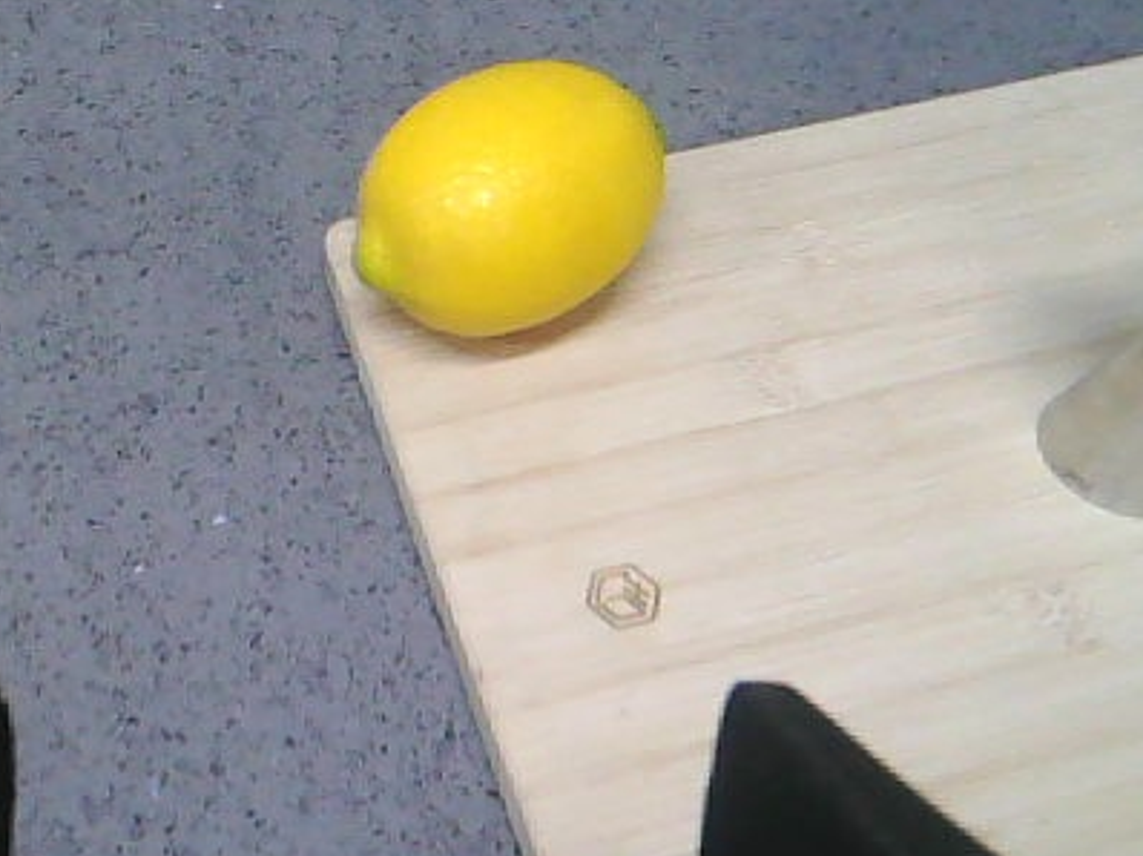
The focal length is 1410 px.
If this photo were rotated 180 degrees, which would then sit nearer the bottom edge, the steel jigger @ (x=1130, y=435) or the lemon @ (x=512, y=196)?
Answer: the lemon
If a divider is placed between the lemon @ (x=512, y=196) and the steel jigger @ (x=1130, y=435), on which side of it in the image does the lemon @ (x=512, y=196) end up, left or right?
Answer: left
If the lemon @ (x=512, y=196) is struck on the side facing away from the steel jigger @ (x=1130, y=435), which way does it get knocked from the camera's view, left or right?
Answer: right
